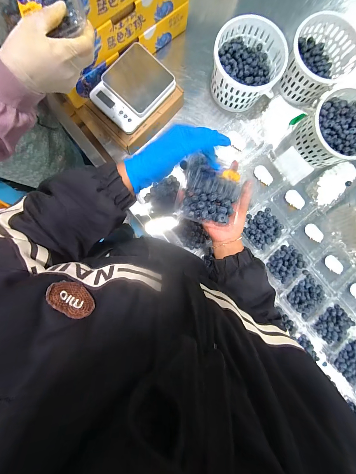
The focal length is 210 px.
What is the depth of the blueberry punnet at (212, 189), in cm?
35.8
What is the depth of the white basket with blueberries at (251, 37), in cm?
56.8
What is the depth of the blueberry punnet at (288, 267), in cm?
60.0
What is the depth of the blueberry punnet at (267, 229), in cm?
59.3
